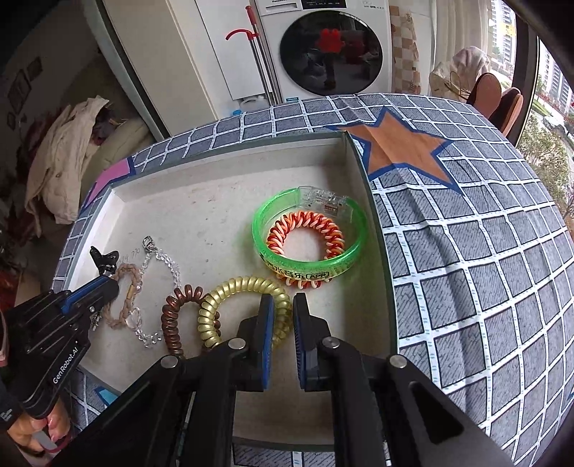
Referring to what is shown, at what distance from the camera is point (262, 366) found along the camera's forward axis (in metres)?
0.066

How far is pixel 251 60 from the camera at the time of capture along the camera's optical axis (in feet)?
2.642

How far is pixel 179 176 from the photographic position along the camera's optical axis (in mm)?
210

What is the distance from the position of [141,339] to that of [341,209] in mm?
183

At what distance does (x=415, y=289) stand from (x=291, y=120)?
24.2cm

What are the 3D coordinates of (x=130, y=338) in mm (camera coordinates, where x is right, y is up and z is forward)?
(-125, -77, 140)

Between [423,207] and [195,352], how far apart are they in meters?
0.198

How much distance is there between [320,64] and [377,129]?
36.40 inches

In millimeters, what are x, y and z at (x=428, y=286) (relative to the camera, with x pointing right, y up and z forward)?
(97, -27, 120)

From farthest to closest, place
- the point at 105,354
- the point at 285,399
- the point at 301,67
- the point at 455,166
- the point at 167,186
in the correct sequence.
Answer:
the point at 301,67
the point at 167,186
the point at 455,166
the point at 105,354
the point at 285,399

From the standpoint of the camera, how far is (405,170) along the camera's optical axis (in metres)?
0.172

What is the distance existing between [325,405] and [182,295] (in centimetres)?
10.8

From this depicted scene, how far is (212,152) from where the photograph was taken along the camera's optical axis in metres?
0.192

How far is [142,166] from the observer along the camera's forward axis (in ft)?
0.953

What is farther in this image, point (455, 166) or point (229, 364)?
point (455, 166)

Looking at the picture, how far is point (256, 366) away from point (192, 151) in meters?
0.289

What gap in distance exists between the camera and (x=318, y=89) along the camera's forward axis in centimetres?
90.6

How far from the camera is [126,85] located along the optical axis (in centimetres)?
59.6

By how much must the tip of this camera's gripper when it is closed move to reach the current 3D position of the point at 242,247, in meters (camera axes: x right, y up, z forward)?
(-0.030, 0.035, 0.034)

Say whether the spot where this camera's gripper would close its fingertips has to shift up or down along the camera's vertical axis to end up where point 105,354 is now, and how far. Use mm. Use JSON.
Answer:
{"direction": "down", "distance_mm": 63}

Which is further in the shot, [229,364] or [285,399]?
[285,399]

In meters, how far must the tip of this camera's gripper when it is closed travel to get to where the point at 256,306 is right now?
0.018

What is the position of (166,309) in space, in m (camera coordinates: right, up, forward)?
(-0.070, -0.039, 0.119)

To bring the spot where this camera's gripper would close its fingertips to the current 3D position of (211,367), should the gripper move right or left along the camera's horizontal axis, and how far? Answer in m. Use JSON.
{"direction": "left", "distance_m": 0.024}

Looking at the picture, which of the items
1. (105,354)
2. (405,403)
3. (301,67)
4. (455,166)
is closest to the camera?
(405,403)

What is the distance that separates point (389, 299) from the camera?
9.3cm

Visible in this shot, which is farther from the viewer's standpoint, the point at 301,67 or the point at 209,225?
the point at 301,67
